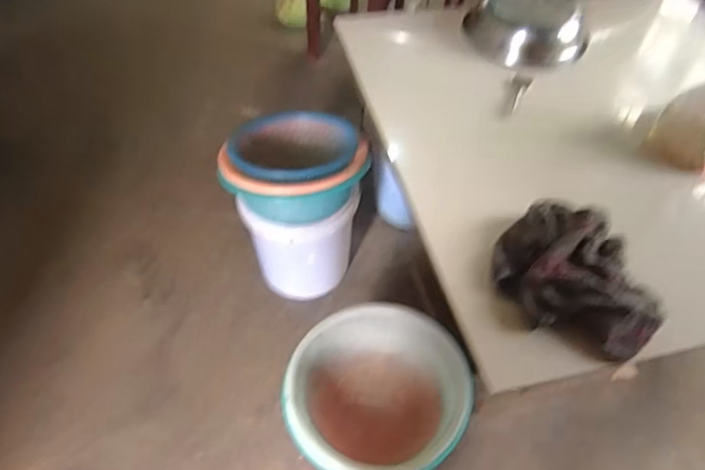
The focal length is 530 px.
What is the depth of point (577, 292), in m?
0.630
